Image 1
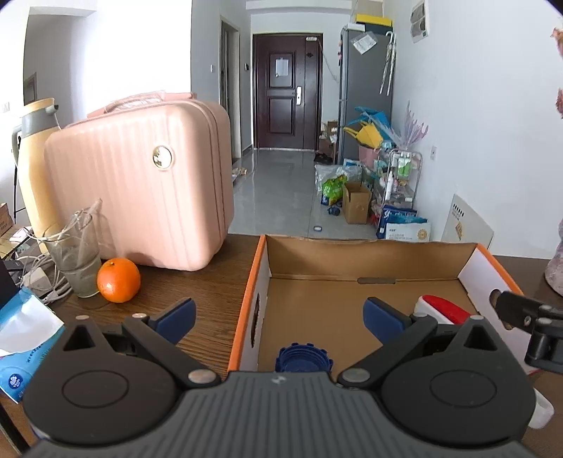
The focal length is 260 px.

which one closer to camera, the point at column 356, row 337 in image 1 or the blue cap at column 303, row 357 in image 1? The blue cap at column 303, row 357 in image 1 is closer to the camera.
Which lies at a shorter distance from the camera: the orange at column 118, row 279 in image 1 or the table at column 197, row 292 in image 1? It's the orange.
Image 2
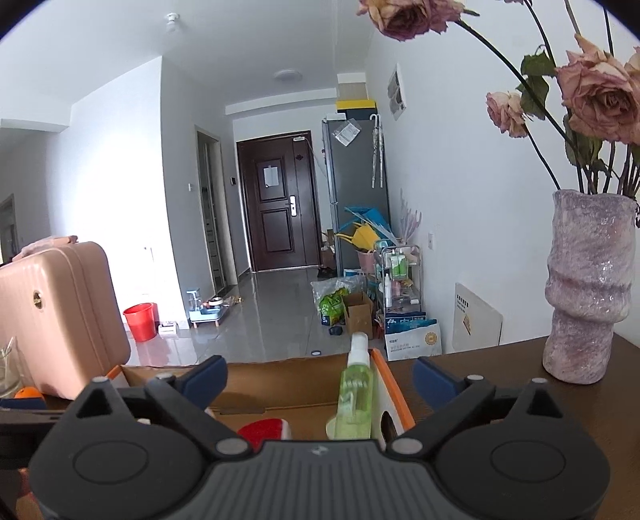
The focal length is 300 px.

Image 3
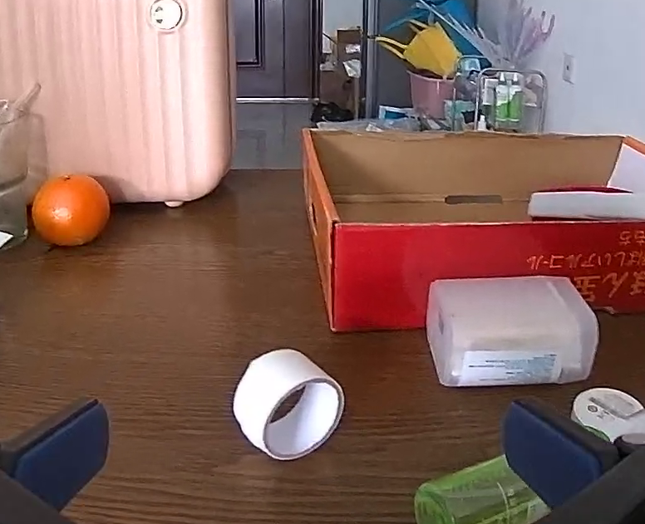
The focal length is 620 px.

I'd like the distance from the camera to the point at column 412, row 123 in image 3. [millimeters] Close to 2739 millimeters.
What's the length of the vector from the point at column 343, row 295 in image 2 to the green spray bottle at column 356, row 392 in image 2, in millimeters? Roughly 2131 millimeters.
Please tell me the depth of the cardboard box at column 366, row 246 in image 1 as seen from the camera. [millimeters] Roughly 329 millimeters.
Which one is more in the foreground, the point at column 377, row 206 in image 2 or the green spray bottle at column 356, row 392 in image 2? The green spray bottle at column 356, row 392 in image 2 is closest.
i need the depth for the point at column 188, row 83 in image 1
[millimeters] That's 2082 millimeters.
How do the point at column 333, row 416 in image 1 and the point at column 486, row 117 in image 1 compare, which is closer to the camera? the point at column 333, row 416 in image 1
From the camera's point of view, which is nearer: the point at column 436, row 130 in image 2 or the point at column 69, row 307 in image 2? Going with the point at column 69, row 307 in image 2.
